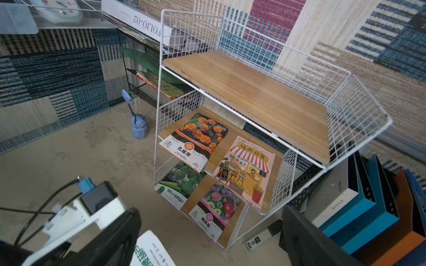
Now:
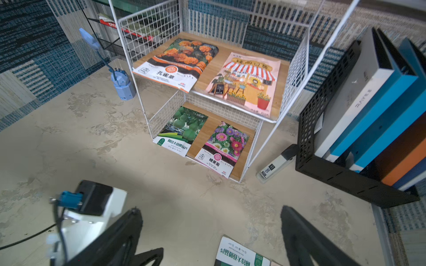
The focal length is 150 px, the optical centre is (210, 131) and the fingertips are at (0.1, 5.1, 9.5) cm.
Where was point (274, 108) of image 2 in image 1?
[265, 202]
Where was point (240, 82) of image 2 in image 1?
[241, 170]
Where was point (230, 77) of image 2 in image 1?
[234, 163]
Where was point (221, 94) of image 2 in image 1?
[225, 180]
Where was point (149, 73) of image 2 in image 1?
[171, 147]
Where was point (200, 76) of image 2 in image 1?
[210, 156]
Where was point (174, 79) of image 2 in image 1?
[190, 157]
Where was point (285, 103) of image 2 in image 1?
[274, 202]
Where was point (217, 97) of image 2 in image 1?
[222, 182]
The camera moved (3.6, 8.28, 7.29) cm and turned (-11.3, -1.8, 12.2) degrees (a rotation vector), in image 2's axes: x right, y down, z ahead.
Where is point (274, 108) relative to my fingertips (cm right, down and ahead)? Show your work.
Match in image 1: (265, 202)
Lens distortion: small, but non-square pixels can throw off triangulation
Depth by eye ≈ 25.0 cm
Right of the camera ≈ 10.7 cm
Down from the camera ≈ -3.6 cm
From the fingertips = (right, down, depth) − fingertips = (10.7, -3.6, 25.0) − (0.1, 5.1, 9.5) = (10.6, -8.7, 15.5) cm
Is that point where the fingertips would close? no
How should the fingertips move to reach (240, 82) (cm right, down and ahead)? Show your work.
Match in image 1: (241, 170)
Lens distortion: small, but non-square pixels can throw off triangulation
Depth by eye ≈ 28.1 cm
Right of the camera ≈ 5.6 cm
Down from the camera ≈ -8.7 cm
From the fingertips = (right, down, depth) − fingertips = (5.6, -8.7, 28.1) − (0.1, 5.1, 9.5) = (5.5, -13.8, 18.6) cm
Is that point where the fingertips would close? no
